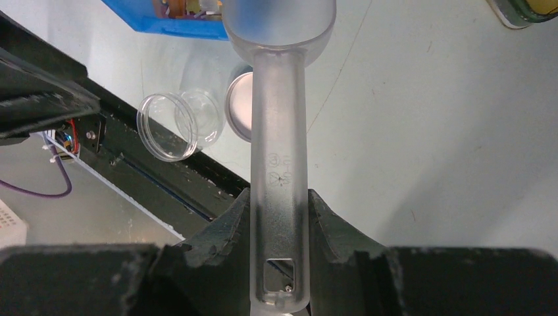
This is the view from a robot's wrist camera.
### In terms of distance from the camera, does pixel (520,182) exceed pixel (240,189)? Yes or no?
No.

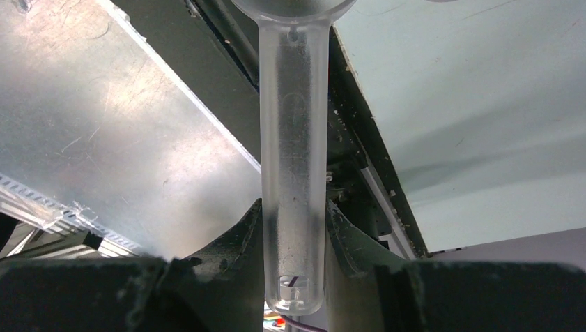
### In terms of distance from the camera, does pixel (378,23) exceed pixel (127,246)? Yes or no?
No.

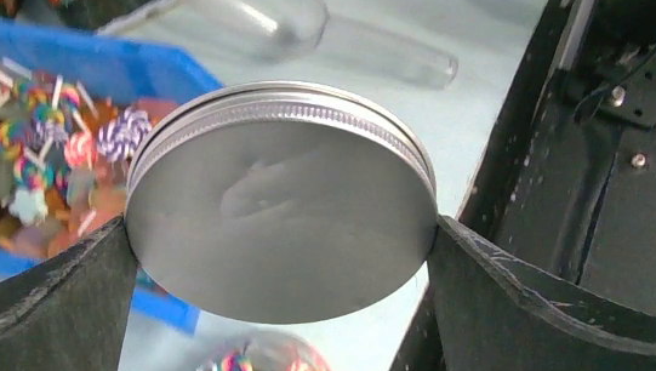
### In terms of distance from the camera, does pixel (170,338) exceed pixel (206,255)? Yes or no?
Yes.

